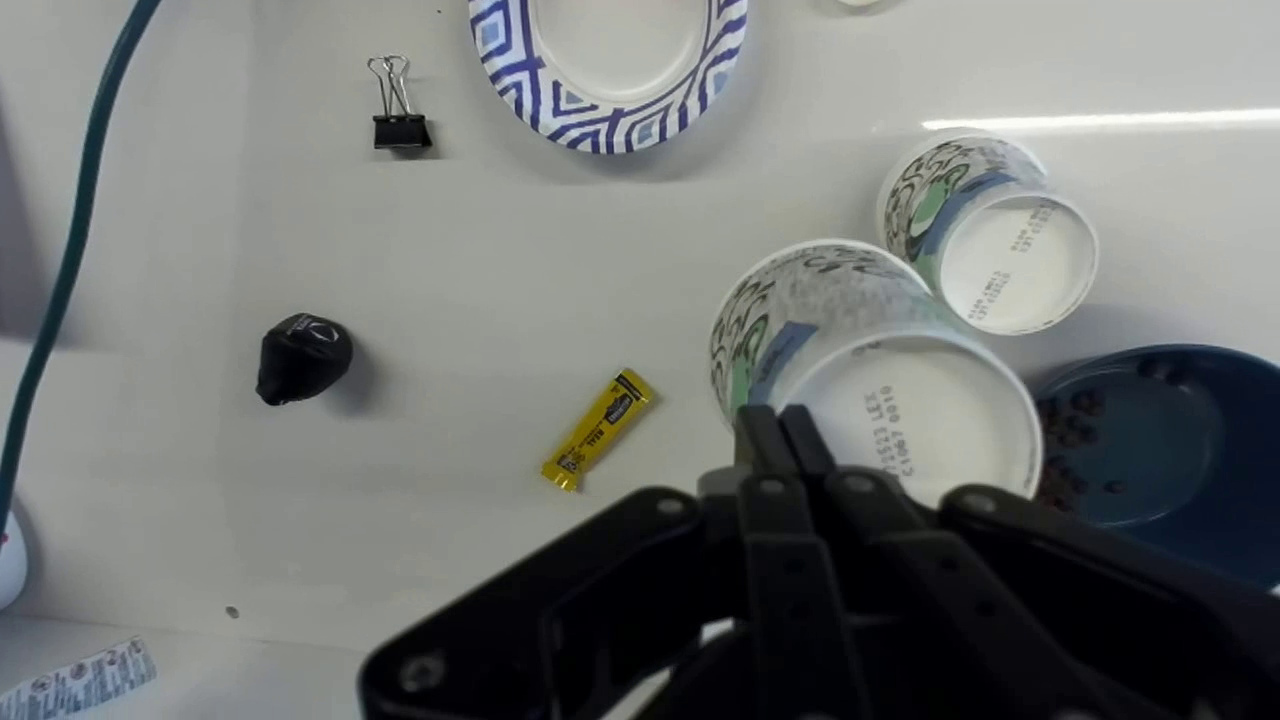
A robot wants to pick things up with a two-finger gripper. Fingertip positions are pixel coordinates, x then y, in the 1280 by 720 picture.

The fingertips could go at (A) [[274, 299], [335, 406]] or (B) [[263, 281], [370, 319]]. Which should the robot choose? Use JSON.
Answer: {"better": "A", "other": "misses"}

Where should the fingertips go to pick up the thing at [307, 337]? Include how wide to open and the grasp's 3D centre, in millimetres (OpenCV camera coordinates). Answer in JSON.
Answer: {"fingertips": [[274, 308], [339, 397]], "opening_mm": 75, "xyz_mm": [-239, -9, 518]}

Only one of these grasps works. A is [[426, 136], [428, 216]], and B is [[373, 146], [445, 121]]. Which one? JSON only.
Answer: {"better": "B", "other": "finger_hits_object"}

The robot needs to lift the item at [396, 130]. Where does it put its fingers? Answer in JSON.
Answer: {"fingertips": [[401, 82], [411, 160]]}

